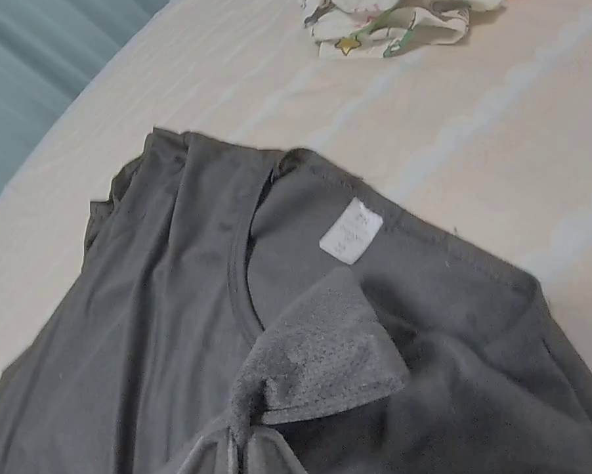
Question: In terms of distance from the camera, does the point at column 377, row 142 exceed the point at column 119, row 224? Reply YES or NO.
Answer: NO

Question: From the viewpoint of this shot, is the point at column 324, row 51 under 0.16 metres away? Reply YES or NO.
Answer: NO

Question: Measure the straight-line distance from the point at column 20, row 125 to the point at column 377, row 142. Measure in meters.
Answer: 1.678

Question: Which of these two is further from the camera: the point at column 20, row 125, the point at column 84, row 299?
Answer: point at column 20, row 125

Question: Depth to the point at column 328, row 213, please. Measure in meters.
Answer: 0.187

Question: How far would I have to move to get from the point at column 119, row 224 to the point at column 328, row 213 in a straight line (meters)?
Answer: 0.204

